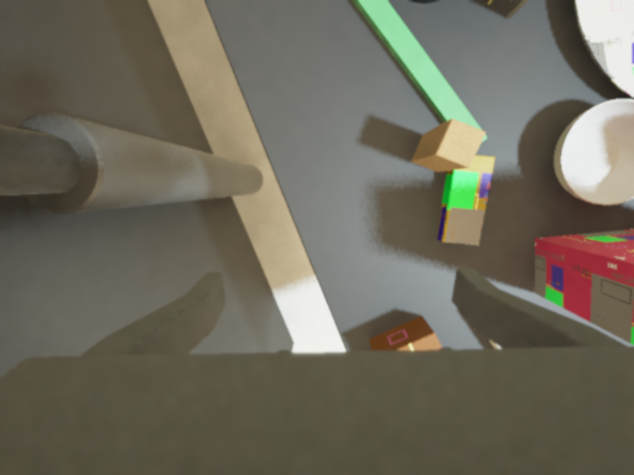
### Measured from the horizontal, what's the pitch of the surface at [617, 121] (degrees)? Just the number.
48

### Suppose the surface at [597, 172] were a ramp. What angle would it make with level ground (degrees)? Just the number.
0

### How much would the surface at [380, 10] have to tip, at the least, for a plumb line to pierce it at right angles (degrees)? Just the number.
0

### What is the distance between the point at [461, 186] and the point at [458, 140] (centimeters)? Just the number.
6.5

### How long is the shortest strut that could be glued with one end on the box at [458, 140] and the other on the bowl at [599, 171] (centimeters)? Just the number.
8.0

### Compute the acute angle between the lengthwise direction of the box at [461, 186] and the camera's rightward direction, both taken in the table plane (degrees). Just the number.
85

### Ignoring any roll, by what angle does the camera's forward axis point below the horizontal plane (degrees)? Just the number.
80

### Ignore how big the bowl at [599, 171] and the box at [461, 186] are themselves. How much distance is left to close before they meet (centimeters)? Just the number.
4.7

